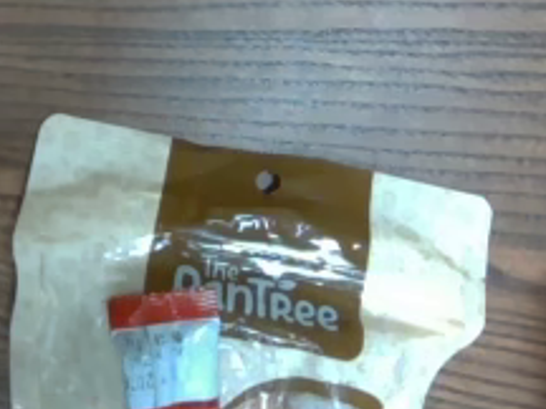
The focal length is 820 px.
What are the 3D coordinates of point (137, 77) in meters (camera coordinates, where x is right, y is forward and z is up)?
(-0.045, 0.269, 0.043)

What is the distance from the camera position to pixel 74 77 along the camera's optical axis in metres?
0.265

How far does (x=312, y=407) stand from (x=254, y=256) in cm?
5.1

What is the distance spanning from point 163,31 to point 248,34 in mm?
29

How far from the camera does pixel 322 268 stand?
267 mm

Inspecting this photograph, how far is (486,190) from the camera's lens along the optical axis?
292mm

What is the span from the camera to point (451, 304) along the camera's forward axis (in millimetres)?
281

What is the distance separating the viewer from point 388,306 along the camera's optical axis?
27.1 centimetres

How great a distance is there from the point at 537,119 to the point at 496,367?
8.7 cm

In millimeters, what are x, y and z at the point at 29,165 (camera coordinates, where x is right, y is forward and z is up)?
(-82, 266, 13)

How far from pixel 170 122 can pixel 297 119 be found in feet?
0.139

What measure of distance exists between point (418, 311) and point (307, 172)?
0.057 m

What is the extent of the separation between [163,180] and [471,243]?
10.7 centimetres

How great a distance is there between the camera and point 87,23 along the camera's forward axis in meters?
0.264

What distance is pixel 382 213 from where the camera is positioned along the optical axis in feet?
0.918

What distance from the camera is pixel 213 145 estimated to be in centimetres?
27.5

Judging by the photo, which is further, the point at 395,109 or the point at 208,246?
the point at 395,109

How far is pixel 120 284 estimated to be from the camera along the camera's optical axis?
0.827 feet

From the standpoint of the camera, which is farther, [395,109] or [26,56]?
[395,109]

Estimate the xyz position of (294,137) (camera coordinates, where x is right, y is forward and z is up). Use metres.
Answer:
(0.006, 0.279, 0.023)
